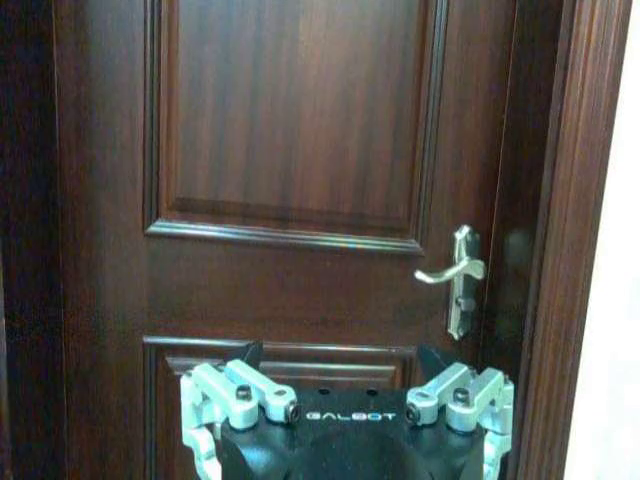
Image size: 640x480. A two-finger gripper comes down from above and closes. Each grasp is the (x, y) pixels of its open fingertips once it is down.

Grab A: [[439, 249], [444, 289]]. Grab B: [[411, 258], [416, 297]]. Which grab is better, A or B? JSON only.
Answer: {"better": "A", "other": "off_balance"}

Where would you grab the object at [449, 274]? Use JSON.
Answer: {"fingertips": [[447, 247], [451, 284]]}

